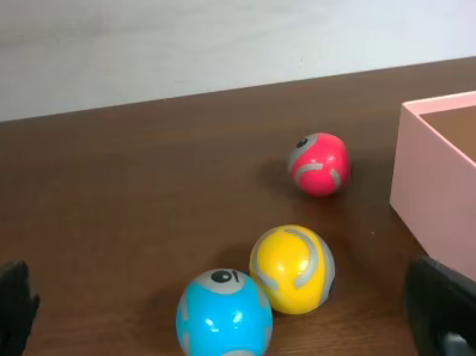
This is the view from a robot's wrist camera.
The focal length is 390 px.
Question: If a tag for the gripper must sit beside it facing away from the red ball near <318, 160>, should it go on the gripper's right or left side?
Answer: left

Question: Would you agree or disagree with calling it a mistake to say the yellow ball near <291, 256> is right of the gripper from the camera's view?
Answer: disagree

